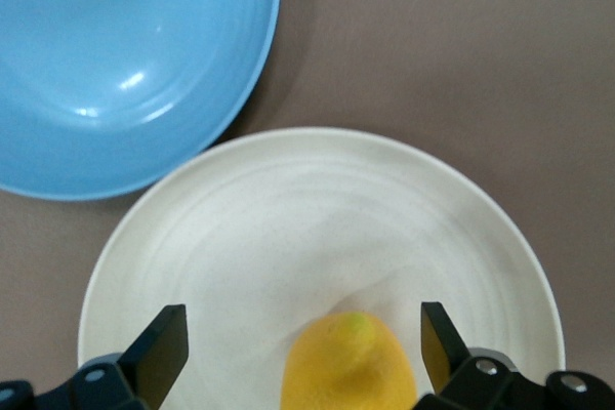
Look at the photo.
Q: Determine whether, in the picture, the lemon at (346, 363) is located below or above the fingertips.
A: below
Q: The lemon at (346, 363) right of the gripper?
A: yes
